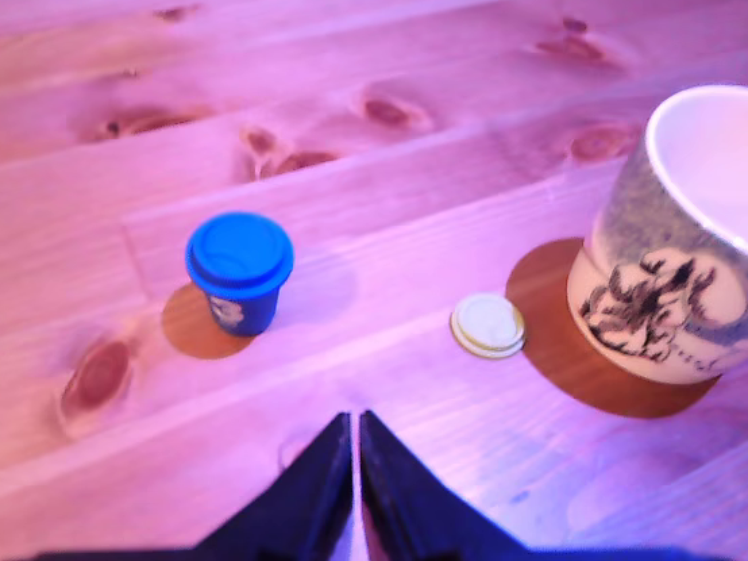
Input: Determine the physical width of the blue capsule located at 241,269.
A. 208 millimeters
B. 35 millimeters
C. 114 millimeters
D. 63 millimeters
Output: B
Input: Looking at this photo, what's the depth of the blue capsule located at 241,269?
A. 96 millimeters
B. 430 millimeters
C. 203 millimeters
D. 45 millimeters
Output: C
